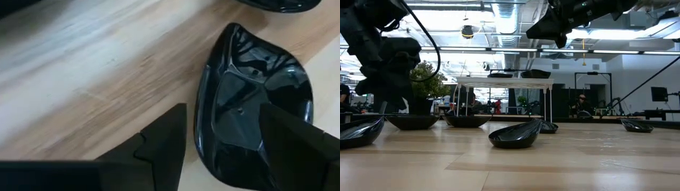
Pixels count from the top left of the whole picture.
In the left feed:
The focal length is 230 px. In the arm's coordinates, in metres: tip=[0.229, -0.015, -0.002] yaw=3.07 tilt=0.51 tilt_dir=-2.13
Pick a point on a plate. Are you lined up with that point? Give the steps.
Plate: at (251, 98)
Going straight down, the gripper lands at: (208, 111)
Offset right in the picture ≈ 0.027 m
Offset up in the picture ≈ 0.008 m
Picture right, in the arm's axes = (cos(yaw), sin(yaw)) = (cos(3.07), sin(3.07)) = (-0.997, 0.072)
Picture up, in the arm's axes = (-sin(yaw), cos(yaw)) = (-0.072, -0.997)
Move = offset right · picture right + offset up · picture up = 0.027 · (-0.997, 0.072) + 0.008 · (-0.072, -0.997) = (-0.027, -0.006) m
New position = tip + move = (0.229, -0.015) + (-0.027, -0.006) = (0.202, -0.021) m
Distance to move = √((-0.027)² + (-0.006)²) = 0.028 m
Lined up (within 0.02 m)? 0.028 ≥ 0.02, so no
